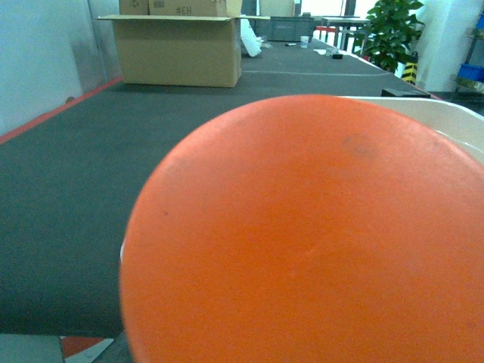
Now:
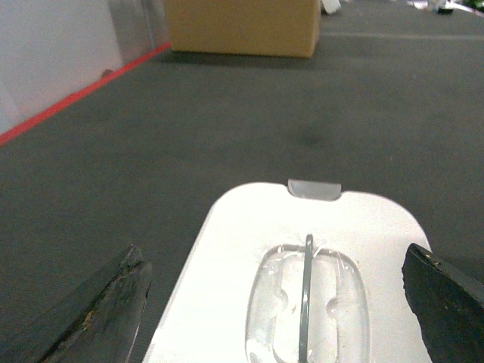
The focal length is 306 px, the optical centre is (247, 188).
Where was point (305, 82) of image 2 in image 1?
[228, 102]
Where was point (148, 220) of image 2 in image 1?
[124, 175]
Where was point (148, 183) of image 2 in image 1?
[120, 159]
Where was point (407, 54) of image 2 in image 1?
[303, 84]
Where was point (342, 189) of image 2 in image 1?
hidden
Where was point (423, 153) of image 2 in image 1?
hidden
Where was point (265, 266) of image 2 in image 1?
hidden
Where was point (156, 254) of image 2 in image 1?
[132, 189]
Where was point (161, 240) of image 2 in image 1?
[134, 183]
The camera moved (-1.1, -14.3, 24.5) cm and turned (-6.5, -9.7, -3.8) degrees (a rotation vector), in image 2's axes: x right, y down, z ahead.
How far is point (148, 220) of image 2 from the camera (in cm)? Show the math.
Match in image 1: (124, 175)
Lens distortion: small
Corrected for the turn = (124, 175) rotated by (6.5, 9.7, 3.8) degrees = (182, 135)
Shift in y = 135 − 220 = -85 px
Pixels from centre = 135 − 188 = -53 px
Depth = (focal length × move down − pixels from centre × move ahead) ÷ shift = (306 × (-14.3) − (-53) × 24.5) ÷ (-85) = (-4375.8 − (-1298.5)) ÷ (-85) = -3077.3 ÷ (-85) = 36.2 cm
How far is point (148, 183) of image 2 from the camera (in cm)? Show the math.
Match in image 1: (120, 159)
Lens distortion: small
Corrected for the turn = (120, 159) rotated by (6.5, 9.7, 3.8) degrees = (179, 119)
Shift in y = 119 − 183 = -64 px
Pixels from centre = 119 − 188 = -69 px
Depth = (focal length × move down − pixels from centre × move ahead) ÷ shift = (306 × (-14.3) − (-69) × 24.5) ÷ (-64) = (-4375.8 − (-1690.5)) ÷ (-64) = -2685.3 ÷ (-64) = 42.0 cm
